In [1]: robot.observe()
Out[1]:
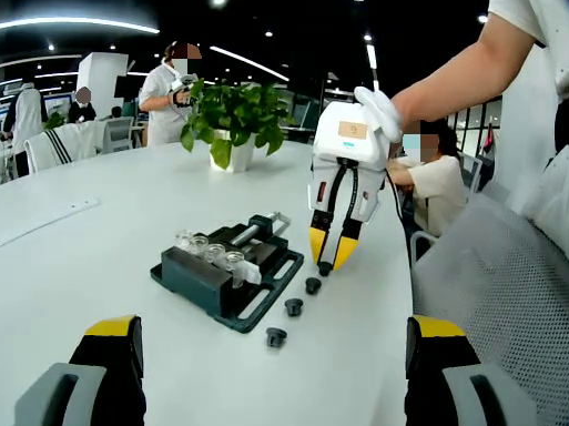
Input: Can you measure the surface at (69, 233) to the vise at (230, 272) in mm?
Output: The segment joining the surface at (69, 233) and the vise at (230, 272) has a length of 311mm.
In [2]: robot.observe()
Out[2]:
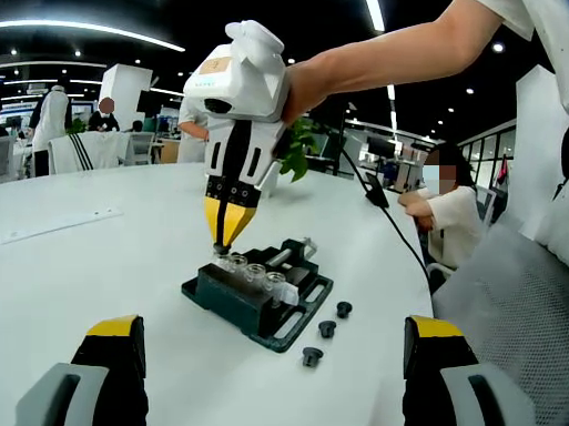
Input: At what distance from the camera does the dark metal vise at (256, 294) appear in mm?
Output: The z-distance from the camera to the dark metal vise at (256, 294) is 200mm.
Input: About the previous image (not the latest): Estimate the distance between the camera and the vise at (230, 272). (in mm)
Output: The vise at (230, 272) appears at a camera distance of 207mm.
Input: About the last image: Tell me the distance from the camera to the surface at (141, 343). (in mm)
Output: From the lens, the surface at (141, 343) is about 80mm away.
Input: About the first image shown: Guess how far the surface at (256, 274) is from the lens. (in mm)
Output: The surface at (256, 274) appears at a camera distance of 216mm.
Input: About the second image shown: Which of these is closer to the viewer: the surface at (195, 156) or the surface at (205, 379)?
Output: In the depth comparison of the surface at (195, 156) and the surface at (205, 379), the closer one is the surface at (205, 379).
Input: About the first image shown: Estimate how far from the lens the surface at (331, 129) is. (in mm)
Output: The distance between the camera and the surface at (331, 129) comes out to 204mm.
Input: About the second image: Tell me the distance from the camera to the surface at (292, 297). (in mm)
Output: From where the picture was taken, the surface at (292, 297) is about 217mm away.
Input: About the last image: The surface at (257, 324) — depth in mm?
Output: Measured from the camera, the surface at (257, 324) is 192mm away.
